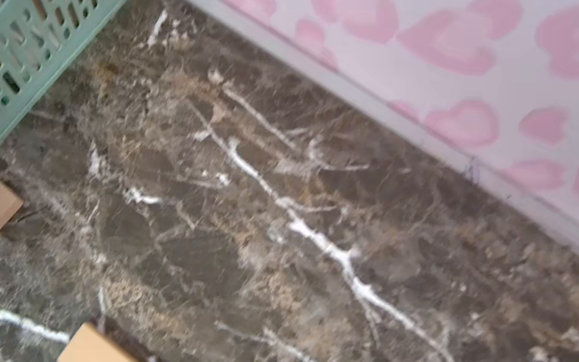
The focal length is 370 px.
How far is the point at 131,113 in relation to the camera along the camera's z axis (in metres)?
0.31

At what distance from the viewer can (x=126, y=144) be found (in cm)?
29.9

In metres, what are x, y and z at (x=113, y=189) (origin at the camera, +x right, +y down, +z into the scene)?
(-0.145, 0.007, 0.285)

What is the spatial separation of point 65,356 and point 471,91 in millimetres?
375

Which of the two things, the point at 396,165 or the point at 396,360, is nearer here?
the point at 396,360

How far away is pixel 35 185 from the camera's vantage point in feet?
0.88

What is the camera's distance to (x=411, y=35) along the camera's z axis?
13.25 inches

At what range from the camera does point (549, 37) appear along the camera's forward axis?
296 millimetres

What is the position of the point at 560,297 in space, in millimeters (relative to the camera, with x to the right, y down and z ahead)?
(223, 92, 373)

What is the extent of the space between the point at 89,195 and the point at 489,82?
0.33 meters

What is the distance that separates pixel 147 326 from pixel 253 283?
0.09 metres

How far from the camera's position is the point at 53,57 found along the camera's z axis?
281 millimetres

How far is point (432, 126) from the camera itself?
1.308 feet

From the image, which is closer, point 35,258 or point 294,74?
point 35,258

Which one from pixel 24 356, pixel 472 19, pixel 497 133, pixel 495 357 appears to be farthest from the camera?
pixel 497 133

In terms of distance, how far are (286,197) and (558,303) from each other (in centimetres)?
24.4

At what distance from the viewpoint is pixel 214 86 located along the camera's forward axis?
338 mm

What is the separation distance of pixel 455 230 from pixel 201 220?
0.725 ft

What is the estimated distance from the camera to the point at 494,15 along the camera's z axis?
299mm

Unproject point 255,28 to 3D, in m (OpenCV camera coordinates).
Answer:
(-0.037, -0.139, 0.370)

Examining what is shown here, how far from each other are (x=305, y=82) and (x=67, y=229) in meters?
0.24

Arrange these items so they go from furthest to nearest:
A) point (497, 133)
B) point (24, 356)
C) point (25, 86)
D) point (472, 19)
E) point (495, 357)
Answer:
point (497, 133)
point (495, 357)
point (472, 19)
point (25, 86)
point (24, 356)
